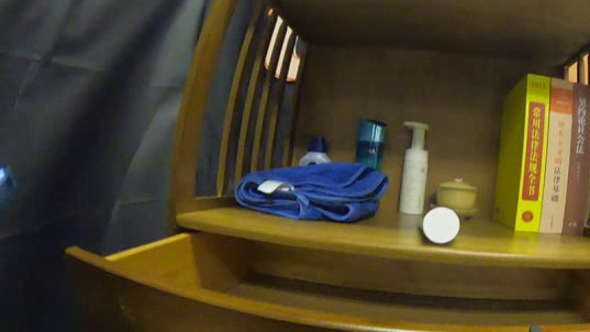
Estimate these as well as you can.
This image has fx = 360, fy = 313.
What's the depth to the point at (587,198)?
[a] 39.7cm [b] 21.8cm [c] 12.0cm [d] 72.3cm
[a]
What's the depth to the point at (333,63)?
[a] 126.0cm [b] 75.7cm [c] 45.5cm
[b]
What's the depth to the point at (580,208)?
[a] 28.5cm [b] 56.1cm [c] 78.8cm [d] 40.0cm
[d]
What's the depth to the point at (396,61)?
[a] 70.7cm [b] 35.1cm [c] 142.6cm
[a]
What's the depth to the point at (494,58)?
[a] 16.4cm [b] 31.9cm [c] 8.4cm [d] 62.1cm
[d]
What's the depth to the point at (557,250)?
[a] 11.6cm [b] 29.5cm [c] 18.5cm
[b]
